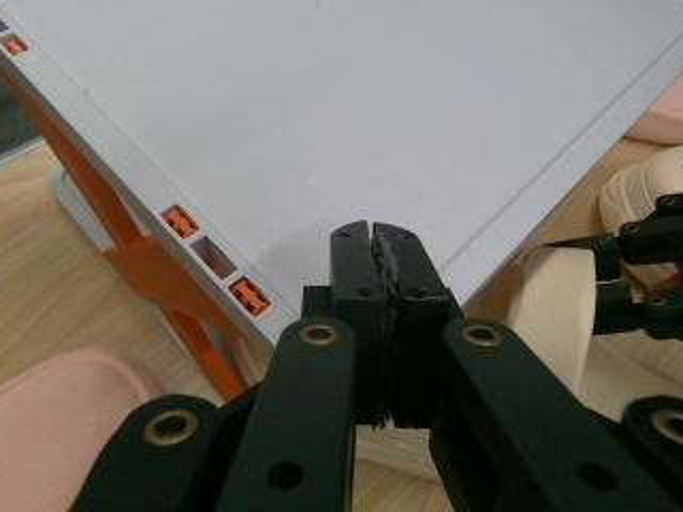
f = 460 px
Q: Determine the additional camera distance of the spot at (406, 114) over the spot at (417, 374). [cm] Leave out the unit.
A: 6.3
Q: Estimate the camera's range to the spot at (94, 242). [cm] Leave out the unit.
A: 28.5
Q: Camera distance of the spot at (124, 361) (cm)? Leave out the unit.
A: 23.3
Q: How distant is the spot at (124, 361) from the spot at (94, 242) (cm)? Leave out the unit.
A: 9.2
